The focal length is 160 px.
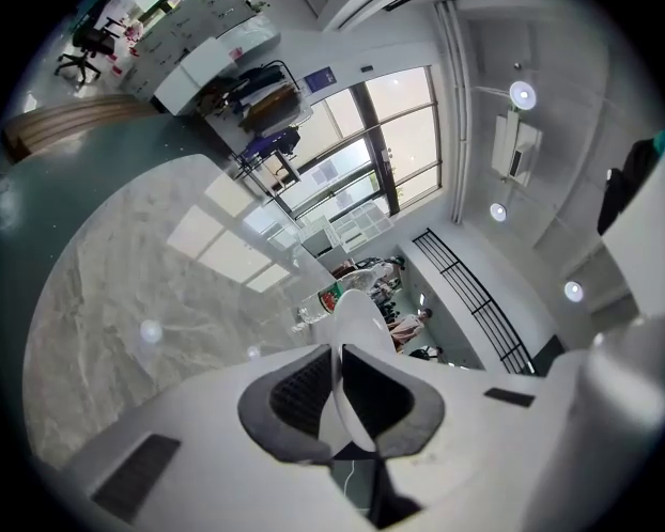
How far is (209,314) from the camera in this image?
6.93 inches

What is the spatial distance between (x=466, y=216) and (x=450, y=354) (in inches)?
194.84

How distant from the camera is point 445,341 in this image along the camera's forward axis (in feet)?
15.07

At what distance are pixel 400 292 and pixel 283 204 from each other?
18.784ft

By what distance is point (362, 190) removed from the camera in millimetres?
3796

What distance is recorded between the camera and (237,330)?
0.21m

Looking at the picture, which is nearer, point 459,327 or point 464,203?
point 459,327

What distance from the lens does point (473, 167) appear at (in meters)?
3.31

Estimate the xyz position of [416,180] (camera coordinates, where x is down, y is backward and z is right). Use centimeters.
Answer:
(-248.9, -397.9, 241.2)

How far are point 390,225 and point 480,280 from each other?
11.060ft

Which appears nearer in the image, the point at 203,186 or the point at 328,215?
the point at 203,186

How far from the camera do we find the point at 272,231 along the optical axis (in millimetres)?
503

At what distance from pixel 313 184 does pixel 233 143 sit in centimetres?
180.9

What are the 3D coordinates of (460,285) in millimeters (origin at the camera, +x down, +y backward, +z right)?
(597, -3947, 3732)

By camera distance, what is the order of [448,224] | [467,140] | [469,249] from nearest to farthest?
[467,140]
[469,249]
[448,224]

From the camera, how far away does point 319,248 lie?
11.727 ft

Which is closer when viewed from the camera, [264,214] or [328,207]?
[264,214]

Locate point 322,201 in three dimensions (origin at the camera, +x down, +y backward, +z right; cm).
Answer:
(-154.3, -366.8, -24.7)

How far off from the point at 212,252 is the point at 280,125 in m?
2.64

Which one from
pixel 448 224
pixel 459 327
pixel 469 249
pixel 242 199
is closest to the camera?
pixel 242 199

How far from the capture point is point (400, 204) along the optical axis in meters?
4.49

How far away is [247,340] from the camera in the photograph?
210 millimetres

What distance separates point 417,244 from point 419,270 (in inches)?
43.88
